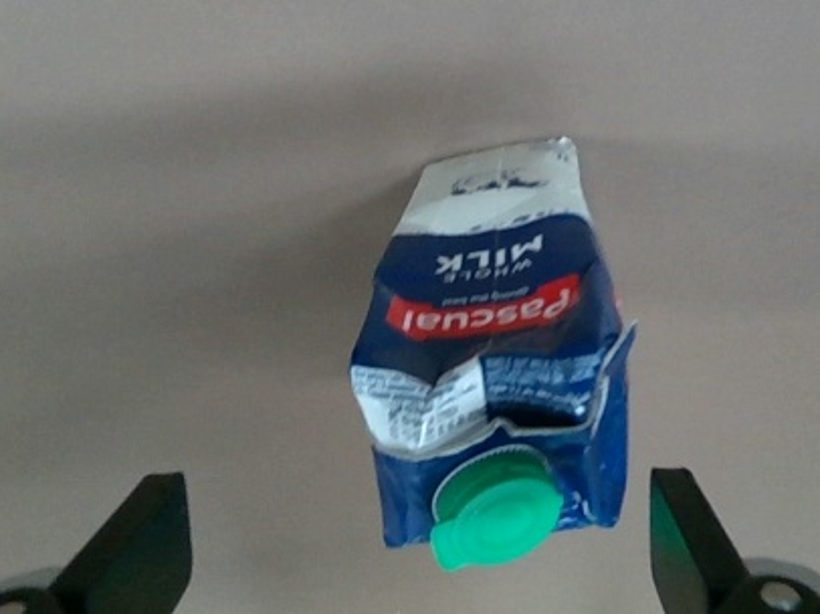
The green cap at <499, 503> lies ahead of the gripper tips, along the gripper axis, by 0.028 meters.
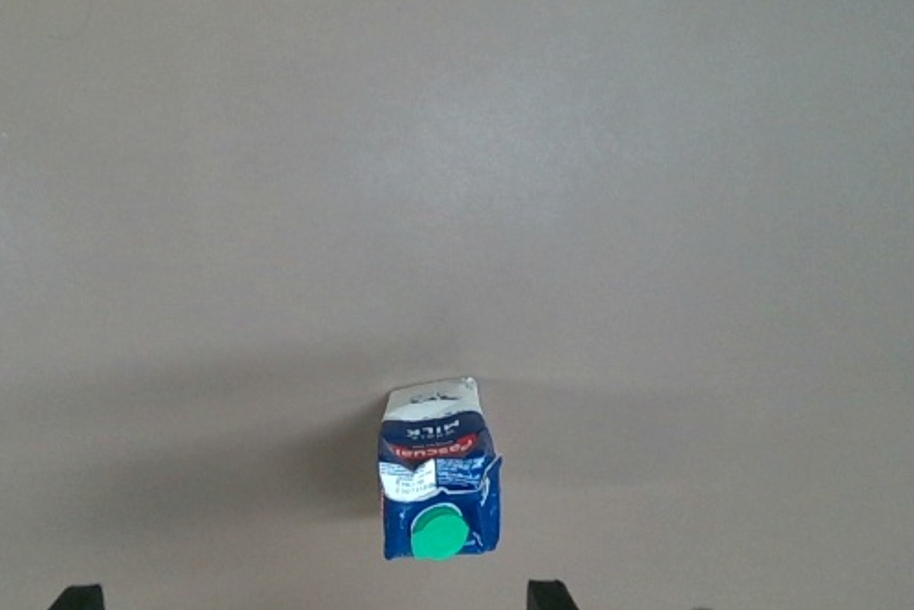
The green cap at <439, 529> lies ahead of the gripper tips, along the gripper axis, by 0.236 meters.
